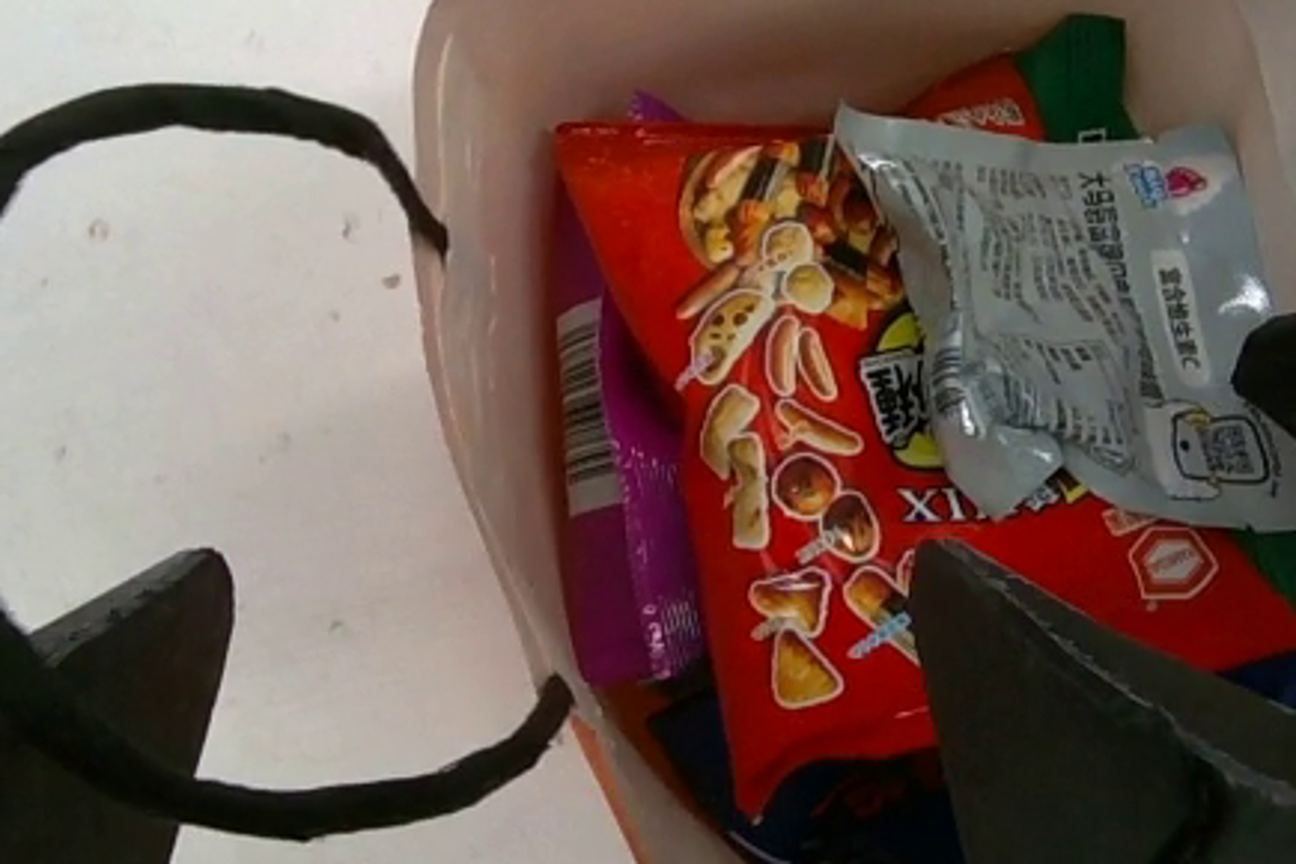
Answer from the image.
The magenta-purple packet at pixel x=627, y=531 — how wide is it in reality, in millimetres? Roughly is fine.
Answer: 23 mm
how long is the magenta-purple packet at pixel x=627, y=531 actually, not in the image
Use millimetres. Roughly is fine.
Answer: 87 mm
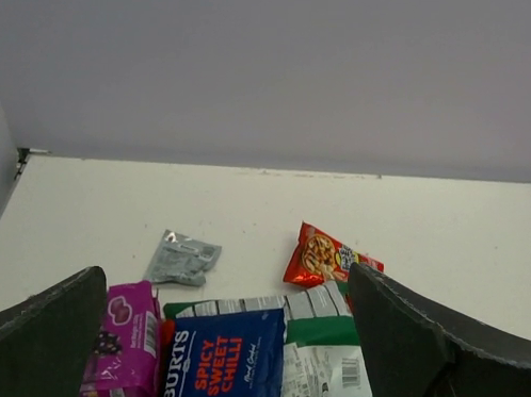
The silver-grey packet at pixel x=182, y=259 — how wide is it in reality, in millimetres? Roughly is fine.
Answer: 80 mm
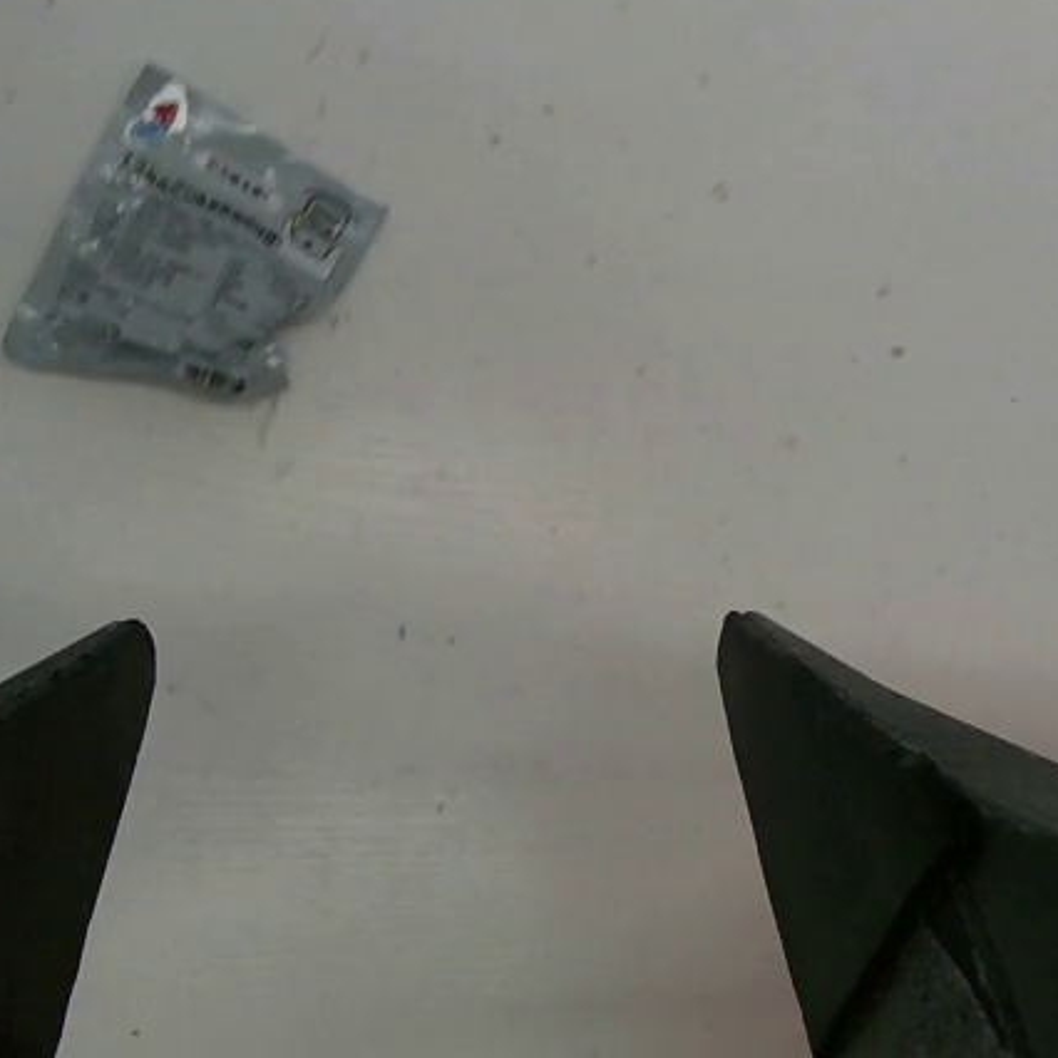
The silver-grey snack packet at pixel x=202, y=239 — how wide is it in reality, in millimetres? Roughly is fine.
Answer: 77 mm
